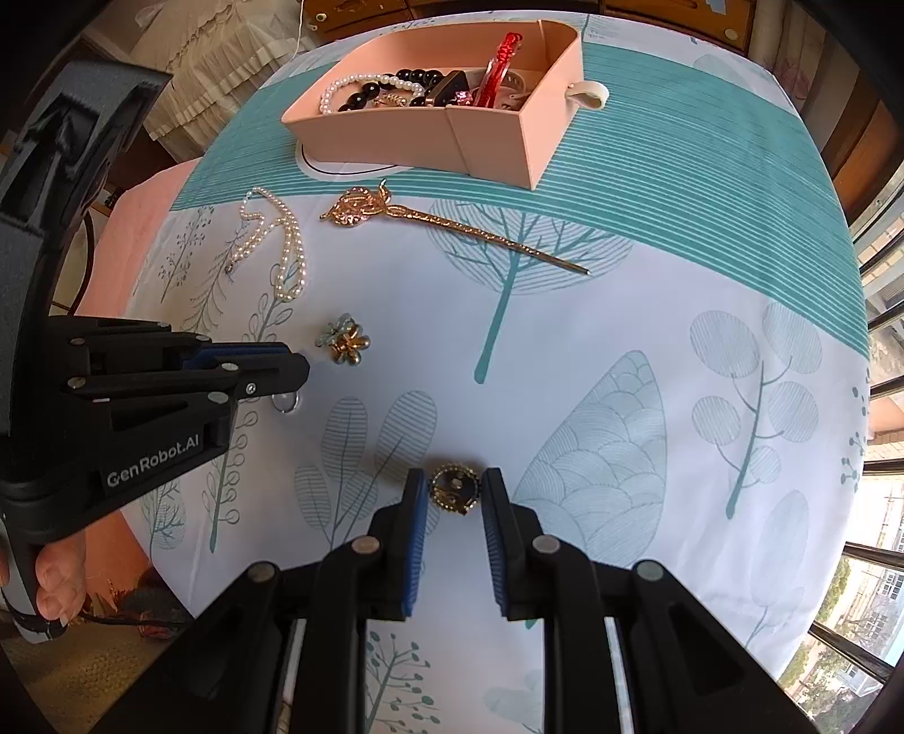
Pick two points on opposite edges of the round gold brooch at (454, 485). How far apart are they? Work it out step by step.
Actual size ≈ 1.9 cm
Edges: (449, 512), (459, 464)
Size in the image = √((459 − 449)² + (512 − 464)²) = 49 px
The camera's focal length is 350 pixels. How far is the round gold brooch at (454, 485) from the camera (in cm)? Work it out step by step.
Depth = focal length × actual size ÷ size in the image = 350 × 1.9 ÷ 49 = 13.6 cm
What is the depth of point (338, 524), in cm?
14.5
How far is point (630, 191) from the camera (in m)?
0.134
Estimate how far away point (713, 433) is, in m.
0.109
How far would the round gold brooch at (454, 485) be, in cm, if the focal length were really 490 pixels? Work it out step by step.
Depth = focal length × actual size ÷ size in the image = 490 × 1.9 ÷ 49 = 19.0 cm
